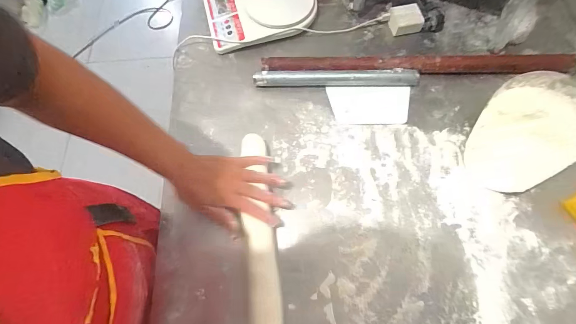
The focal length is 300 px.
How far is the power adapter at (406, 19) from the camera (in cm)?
59.2
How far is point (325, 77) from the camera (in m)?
0.538
